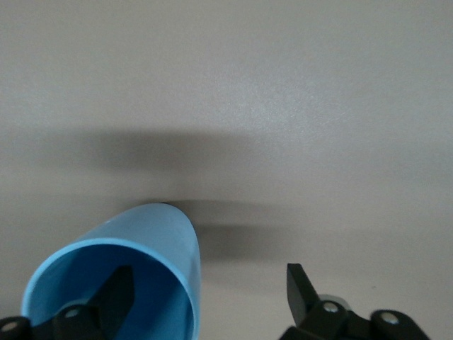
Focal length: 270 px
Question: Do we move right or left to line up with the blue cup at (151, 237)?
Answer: Left.

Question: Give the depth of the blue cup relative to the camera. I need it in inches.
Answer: 5.4 in.

